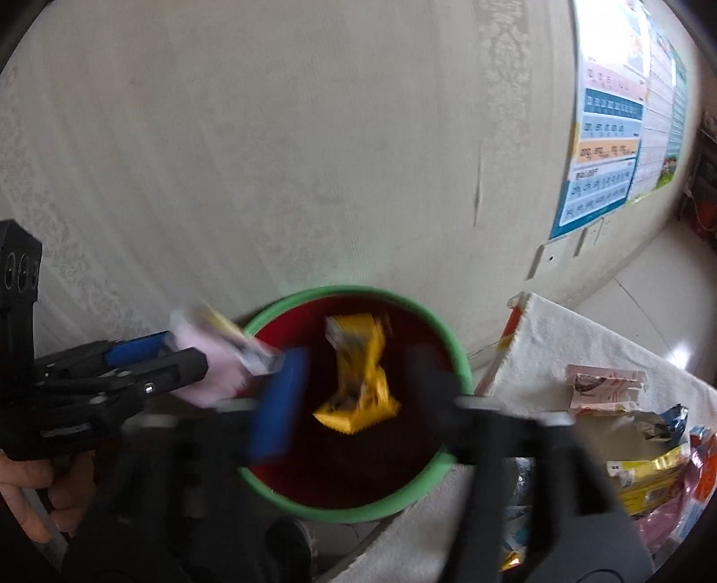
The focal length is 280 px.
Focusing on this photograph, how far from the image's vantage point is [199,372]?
4.97 inches

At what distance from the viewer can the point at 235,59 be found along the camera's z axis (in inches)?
5.54

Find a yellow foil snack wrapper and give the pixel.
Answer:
[363,376]

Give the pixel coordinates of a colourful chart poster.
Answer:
(614,134)

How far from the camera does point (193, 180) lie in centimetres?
19.5

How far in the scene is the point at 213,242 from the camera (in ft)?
0.789

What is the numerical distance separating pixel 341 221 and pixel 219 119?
0.505 feet

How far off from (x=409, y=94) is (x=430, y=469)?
30.2 centimetres

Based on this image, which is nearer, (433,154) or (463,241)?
(433,154)

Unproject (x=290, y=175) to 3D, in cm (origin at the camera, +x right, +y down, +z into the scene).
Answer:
(-5.8, -9.3, 22.4)

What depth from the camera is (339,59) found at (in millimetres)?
165

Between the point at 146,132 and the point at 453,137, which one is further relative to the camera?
the point at 453,137

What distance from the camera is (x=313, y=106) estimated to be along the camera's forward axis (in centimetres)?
18.9

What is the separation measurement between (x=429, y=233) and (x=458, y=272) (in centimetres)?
10.2

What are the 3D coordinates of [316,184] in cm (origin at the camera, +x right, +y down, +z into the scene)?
(-3.7, -8.8, 23.8)

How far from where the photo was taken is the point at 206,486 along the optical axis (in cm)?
4.7

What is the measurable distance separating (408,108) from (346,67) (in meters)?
0.069

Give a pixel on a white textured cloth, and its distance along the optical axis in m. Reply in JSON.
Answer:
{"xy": [582, 340], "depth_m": 0.231}

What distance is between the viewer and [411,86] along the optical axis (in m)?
0.196

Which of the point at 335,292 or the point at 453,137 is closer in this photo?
the point at 453,137
